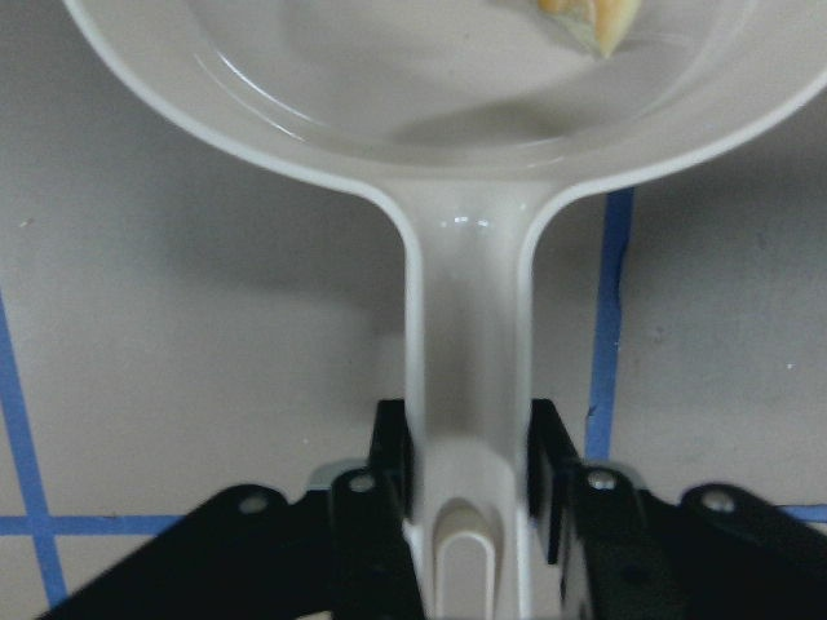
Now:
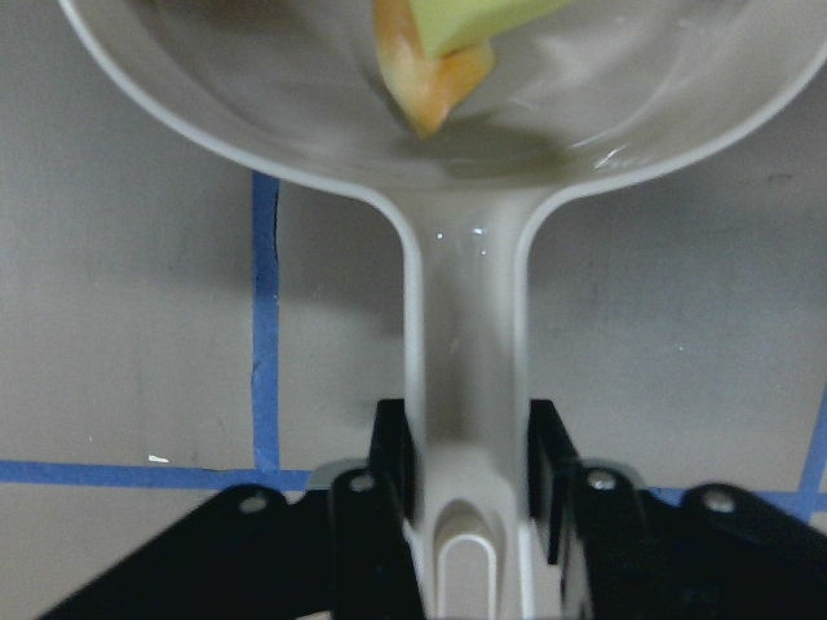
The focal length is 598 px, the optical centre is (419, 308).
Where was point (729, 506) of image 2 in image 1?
on the gripper
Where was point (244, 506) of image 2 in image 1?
on the gripper
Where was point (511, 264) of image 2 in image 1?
moved
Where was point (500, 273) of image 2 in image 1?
moved
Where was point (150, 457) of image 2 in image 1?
hidden
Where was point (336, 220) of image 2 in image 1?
[689, 263]
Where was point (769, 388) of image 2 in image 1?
out of view
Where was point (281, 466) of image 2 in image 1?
hidden
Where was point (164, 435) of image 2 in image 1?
hidden
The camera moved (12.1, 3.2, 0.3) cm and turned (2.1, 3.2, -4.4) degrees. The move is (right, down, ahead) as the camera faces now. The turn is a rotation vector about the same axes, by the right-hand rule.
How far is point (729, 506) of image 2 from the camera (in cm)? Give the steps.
Match in image 1: it moves with the camera, so can't triangulate
Estimated depth ~ 10.1 cm
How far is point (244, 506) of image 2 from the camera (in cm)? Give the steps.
Match in image 1: it moves with the camera, so can't triangulate
Estimated depth ~ 10.1 cm
